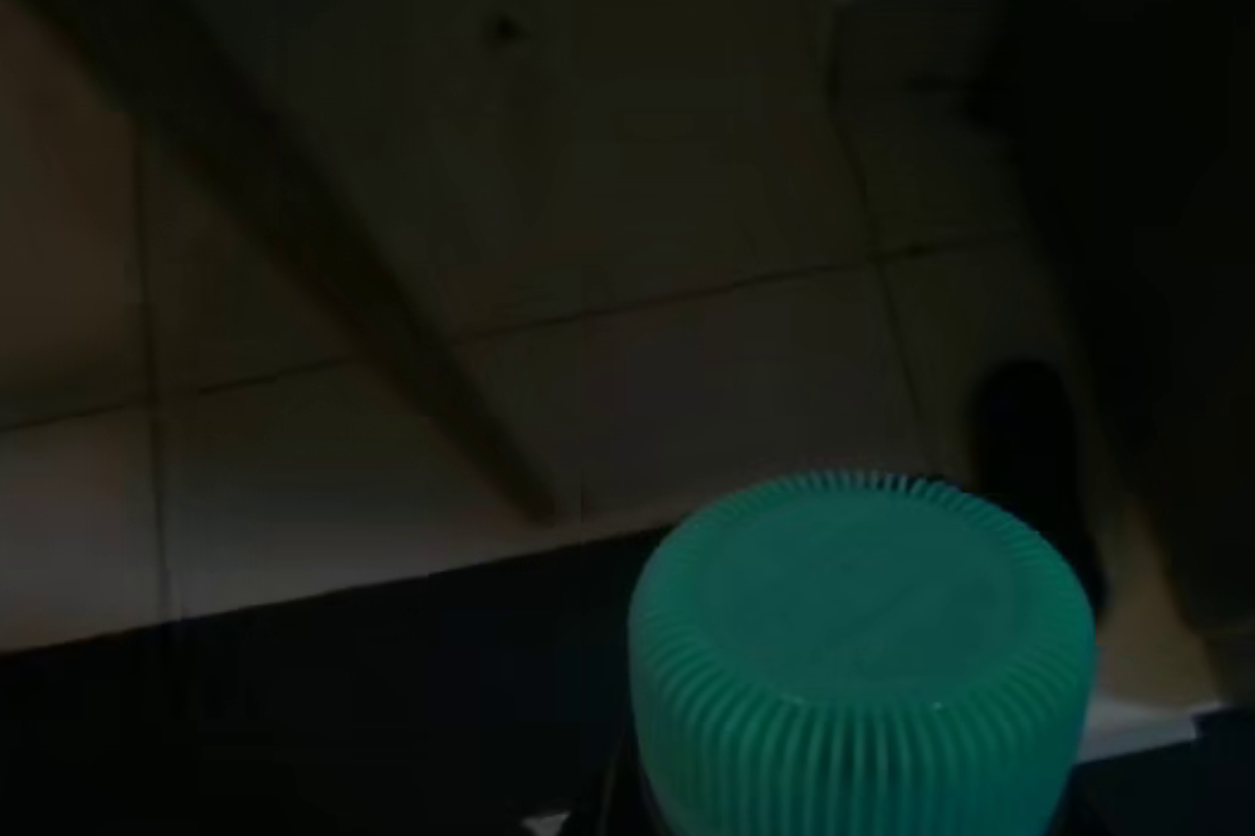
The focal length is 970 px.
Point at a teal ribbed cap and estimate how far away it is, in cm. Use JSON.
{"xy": [863, 644], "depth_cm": 6.5}
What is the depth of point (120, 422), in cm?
57.6
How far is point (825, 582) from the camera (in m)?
0.07
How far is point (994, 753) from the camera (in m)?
0.06
